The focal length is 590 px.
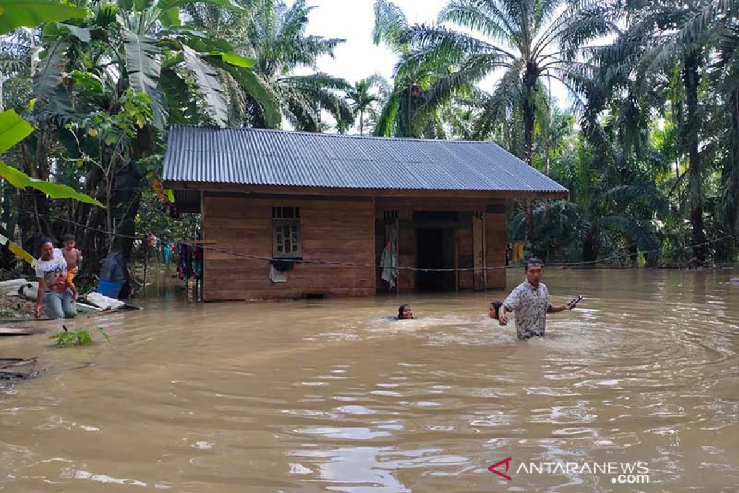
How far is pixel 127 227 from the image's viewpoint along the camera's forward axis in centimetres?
1516

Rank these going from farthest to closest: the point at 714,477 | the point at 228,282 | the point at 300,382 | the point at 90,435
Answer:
1. the point at 228,282
2. the point at 300,382
3. the point at 90,435
4. the point at 714,477

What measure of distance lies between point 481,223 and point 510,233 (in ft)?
49.1

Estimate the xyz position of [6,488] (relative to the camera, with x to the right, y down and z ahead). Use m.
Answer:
(-1.89, 1.26, 3.09)

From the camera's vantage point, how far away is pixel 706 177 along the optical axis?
860 inches

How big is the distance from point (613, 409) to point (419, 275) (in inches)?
507

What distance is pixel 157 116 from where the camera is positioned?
42.7 feet

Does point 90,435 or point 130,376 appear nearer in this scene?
point 90,435

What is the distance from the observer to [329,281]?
14188 millimetres

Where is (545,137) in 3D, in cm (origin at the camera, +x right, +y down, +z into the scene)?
(758, -467, 2552)

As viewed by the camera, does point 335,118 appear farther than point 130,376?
Yes

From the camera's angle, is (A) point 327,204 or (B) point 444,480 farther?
(A) point 327,204

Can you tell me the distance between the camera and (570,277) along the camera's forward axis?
72.2 ft

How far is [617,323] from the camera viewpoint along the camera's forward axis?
374 inches

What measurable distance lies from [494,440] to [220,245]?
10458 mm

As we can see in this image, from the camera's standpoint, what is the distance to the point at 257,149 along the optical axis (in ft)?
50.8

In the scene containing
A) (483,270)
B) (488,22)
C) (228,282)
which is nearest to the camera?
(228,282)

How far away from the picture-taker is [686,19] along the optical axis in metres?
20.3

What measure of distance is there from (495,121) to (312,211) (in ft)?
39.0

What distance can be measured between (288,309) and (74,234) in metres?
7.56

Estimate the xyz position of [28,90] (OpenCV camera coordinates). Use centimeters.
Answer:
(-1028, -468, 1789)

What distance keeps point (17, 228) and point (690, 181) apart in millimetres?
24663

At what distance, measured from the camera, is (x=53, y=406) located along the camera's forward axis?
4.62 metres
